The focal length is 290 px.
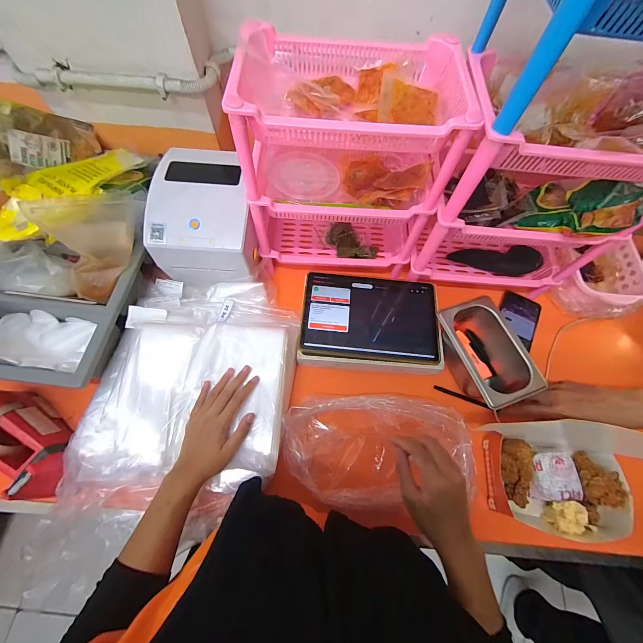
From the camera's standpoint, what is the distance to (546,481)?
1.482 ft

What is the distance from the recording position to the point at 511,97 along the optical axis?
30.2cm

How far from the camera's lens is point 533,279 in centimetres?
60.9

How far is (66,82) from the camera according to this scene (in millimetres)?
519

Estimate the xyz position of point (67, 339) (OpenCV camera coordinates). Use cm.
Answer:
(-45.0, 3.1, 51.7)

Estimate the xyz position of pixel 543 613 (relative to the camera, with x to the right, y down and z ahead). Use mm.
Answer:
(678, 891, 891)

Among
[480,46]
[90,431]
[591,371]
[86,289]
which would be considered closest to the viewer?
[480,46]

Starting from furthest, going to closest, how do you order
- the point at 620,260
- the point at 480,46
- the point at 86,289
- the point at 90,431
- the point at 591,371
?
the point at 591,371, the point at 620,260, the point at 86,289, the point at 90,431, the point at 480,46

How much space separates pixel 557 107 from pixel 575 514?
0.550m

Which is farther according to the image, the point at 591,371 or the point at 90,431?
the point at 591,371

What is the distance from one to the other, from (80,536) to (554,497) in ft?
2.269

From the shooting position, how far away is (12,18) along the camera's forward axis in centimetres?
46.0

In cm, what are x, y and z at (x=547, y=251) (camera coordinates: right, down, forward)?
(46.7, -14.4, 60.2)

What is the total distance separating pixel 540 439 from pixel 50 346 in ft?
2.918

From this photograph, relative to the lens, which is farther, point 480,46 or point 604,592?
point 604,592

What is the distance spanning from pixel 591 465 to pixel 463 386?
0.689ft

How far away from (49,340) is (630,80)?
37.54 inches

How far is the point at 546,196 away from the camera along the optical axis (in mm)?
505

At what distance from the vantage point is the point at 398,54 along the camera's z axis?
42.7 cm

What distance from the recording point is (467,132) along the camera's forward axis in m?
0.346

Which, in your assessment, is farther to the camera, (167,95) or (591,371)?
(591,371)

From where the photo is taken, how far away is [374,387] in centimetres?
54.7

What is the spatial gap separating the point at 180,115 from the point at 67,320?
17.83 inches
